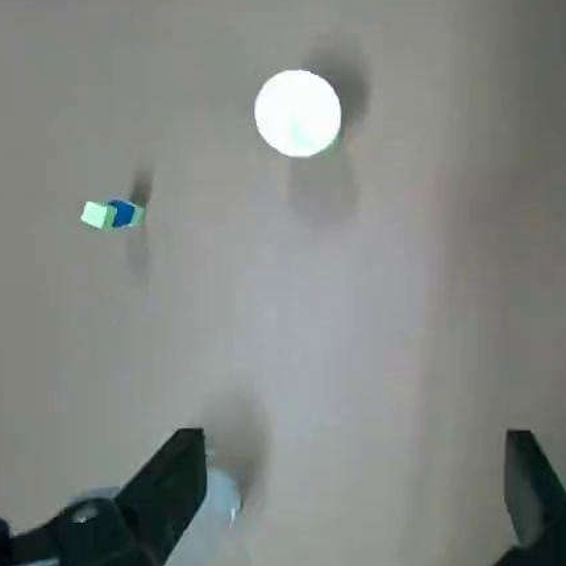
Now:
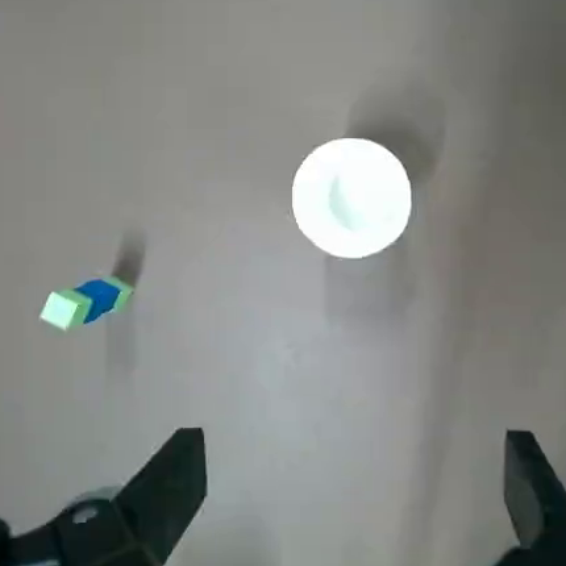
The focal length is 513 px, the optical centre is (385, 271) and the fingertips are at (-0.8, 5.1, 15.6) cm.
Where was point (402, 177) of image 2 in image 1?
[332, 95]
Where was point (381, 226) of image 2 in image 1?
[321, 132]
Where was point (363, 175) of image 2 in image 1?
[305, 95]
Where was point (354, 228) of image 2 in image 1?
[301, 134]
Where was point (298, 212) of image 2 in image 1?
[261, 125]
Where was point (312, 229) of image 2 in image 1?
[272, 138]
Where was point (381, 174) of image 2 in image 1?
[317, 94]
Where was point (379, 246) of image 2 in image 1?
[322, 147]
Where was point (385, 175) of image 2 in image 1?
[319, 95]
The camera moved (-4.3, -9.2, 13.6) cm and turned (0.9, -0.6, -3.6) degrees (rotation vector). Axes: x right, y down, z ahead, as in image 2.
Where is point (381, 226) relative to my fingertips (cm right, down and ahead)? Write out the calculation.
Same point in image 1: (321, 132)
Lens distortion: small
With the camera's turn undone = (321, 132) rotated by (-0.9, 0.6, 3.6) degrees = (335, 137)
Disparity in y = 137 − 226 = -89 px
Pixels from centre = 137 − 271 = -134 px
Depth = (focal length × move down − pixels from centre × move ahead) / disparity = (513 × (-9.2) − (-134) × 13.6) / (-89) = (-4719.6 − (-1822.4)) / (-89) = -2897.2 / (-89) = 32.6 cm
Right of the camera = (x − centre x) × depth / focal length = (381 − 385) × 32.6 / 513 = -0.3 cm
Down from the camera = (y − centre y) × depth / focal length = (226 − 271) × 32.6 / 513 = -2.9 cm
From the fingertips = (right, down, depth) − fingertips = (-0.3, -2.9, 32.6) − (-0.8, 5.1, 15.6) = (0.5, -8.0, 17.0) cm
Would closing now pinch that exact spot? no
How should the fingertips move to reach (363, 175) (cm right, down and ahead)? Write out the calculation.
Same point in image 1: (305, 95)
Lens distortion: small
With the camera's turn undone = (305, 95) rotated by (-0.9, 0.6, 3.6) degrees = (322, 100)
Disparity in y = 100 − 175 = -75 px
Pixels from centre = 100 − 271 = -171 px
Depth = (focal length × move down − pixels from centre × move ahead) / disparity = (513 × (-9.2) − (-171) × 13.6) / (-75) = (-4719.6 − (-2325.6)) / (-75) = -2394 / (-75) = 31.9 cm
Right of the camera = (x − centre x) × depth / focal length = (363 − 385) × 31.9 / 513 = -1.4 cm
Down from the camera = (y − centre y) × depth / focal length = (175 − 271) × 31.9 / 513 = -6.0 cm
From the fingertips = (right, down, depth) − fingertips = (-1.4, -6.0, 31.9) − (-0.8, 5.1, 15.6) = (-0.6, -11.1, 16.3) cm
Would closing now pinch that exact spot? no
